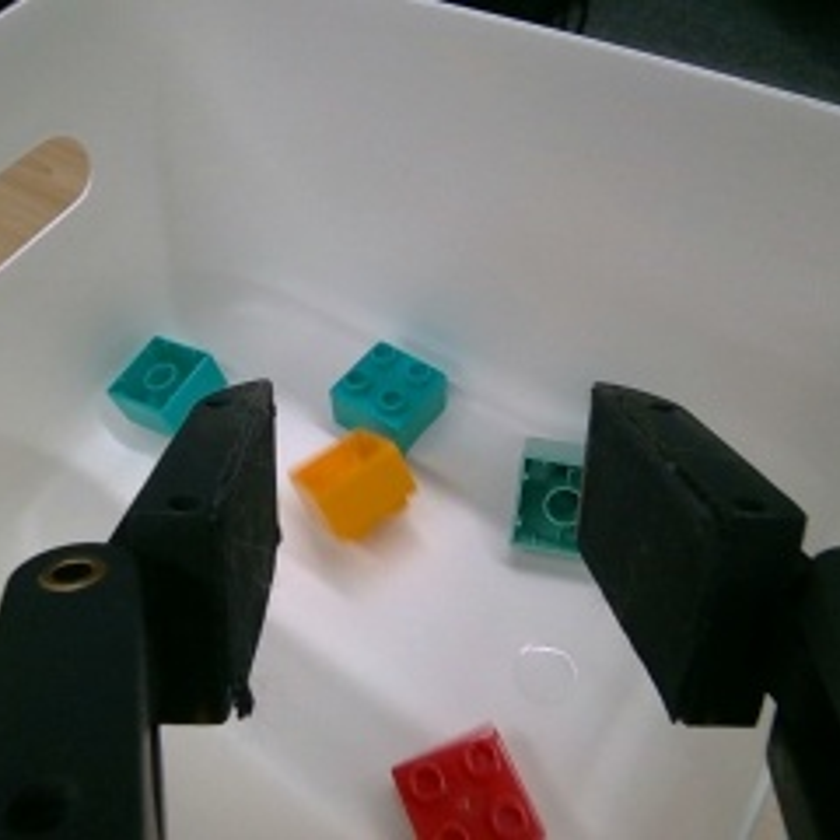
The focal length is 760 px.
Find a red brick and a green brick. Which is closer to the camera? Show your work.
Red brick: at (467, 789), depth ≈ 20.5 cm
Green brick: at (547, 502), depth ≈ 24.6 cm
Depths: 20.5 < 24.6
Answer: red brick
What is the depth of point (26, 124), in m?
0.233
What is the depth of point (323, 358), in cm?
31.1
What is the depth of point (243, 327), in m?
0.325
